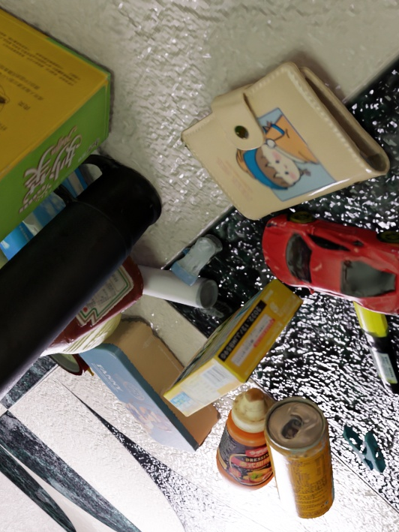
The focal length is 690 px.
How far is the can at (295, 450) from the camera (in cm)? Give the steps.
Opposite edges: (289, 397), (315, 517)
Actual span ≈ 11.9 cm
Span in pixels = √((315 − 289)² + (517 − 397)²) = 123 px
Depth = focal length × actual span ÷ span in pixels = 690 × 11.9 ÷ 123 = 66.8 cm
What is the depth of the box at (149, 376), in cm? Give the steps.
Opposite edges: (110, 335), (203, 442)
Actual span ≈ 16.1 cm
Span in pixels = √((203 − 110)² + (442 − 335)²) = 142 px
Depth = focal length × actual span ÷ span in pixels = 690 × 16.1 ÷ 142 = 78.2 cm
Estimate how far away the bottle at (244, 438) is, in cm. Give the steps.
Opposite edges: (251, 387), (251, 489)
Actual span ≈ 10.4 cm
Span in pixels = 489 − 387 = 102 px
Depth = focal length × actual span ÷ span in pixels = 690 × 10.4 ÷ 102 = 70.4 cm
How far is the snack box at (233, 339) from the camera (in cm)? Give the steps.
Opposite edges: (286, 286), (184, 414)
Actual span ≈ 13.6 cm
Span in pixels = √((286 − 184)² + (414 − 286)²) = 164 px
Depth = focal length × actual span ÷ span in pixels = 690 × 13.6 ÷ 164 = 57.2 cm
